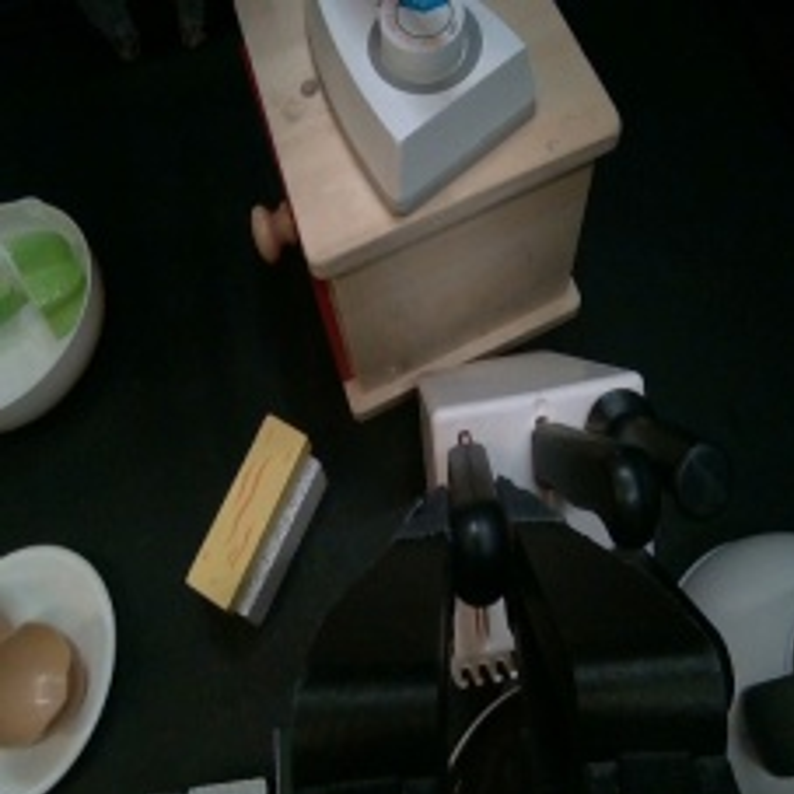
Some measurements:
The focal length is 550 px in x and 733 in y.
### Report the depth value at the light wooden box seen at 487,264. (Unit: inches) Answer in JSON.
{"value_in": 10.9}

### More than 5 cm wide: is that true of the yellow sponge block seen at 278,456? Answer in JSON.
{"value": false}

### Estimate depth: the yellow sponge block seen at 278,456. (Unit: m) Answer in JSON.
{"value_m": 0.277}

